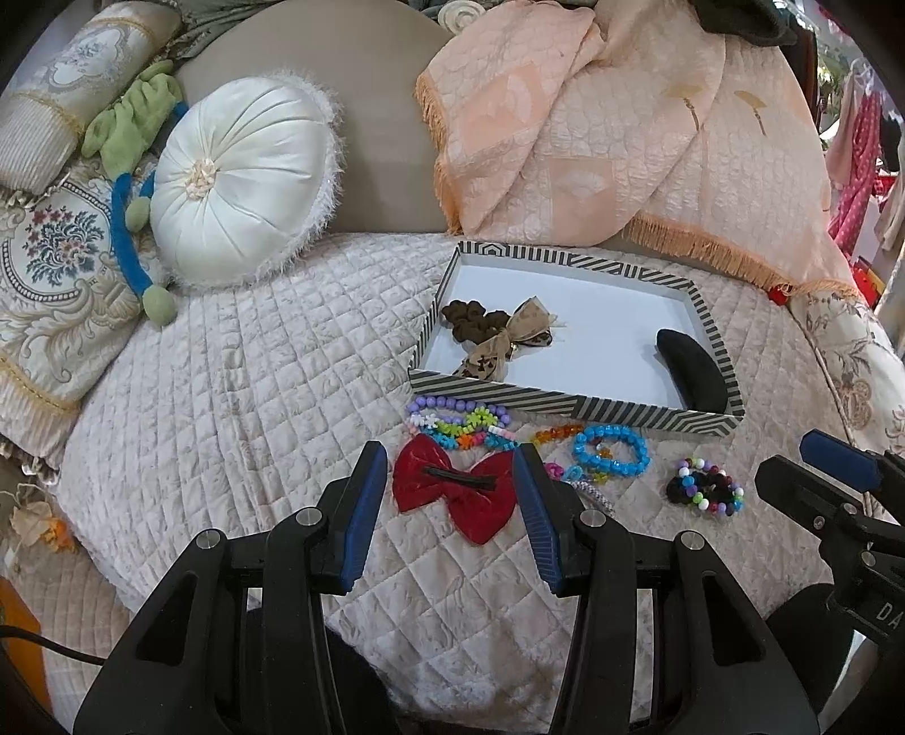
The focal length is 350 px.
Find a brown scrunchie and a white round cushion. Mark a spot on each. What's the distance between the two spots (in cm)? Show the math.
Brown scrunchie: pixel (473, 325), depth ≈ 35.1 cm
White round cushion: pixel (246, 177), depth ≈ 38.1 cm
Offset in the image plane ≈ 38.7 cm
Depth offset = 38.1 - 35.1 = 3.0 cm
Straight-line distance = sqrt(offset in the image plane^2 + depth offset^2) = sqrt(38.7^2 + 3.0^2) = 38.8 cm
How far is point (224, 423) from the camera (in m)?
0.299
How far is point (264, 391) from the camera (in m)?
0.331
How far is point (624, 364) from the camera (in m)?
0.333
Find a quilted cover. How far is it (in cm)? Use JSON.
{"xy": [224, 419], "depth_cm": 30.2}
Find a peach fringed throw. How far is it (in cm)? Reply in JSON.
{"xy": [580, 126], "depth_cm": 38.3}
